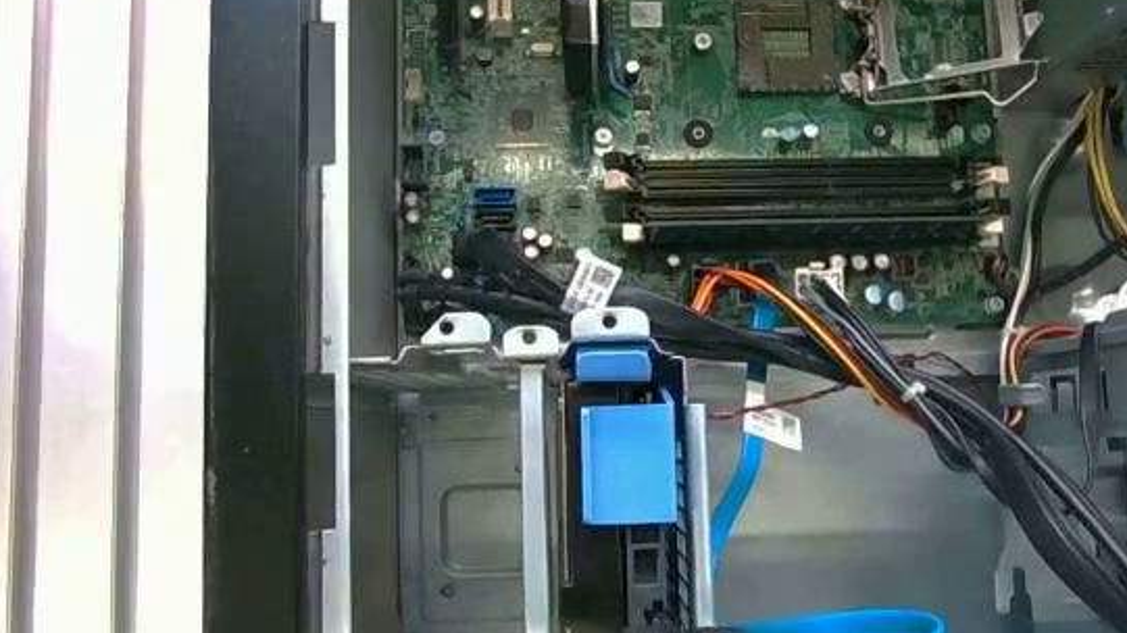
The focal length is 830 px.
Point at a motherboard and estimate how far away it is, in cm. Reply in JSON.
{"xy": [634, 36], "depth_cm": 33.9}
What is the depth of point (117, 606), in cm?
32.3
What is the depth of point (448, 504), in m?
0.331
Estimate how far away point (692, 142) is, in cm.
33.5
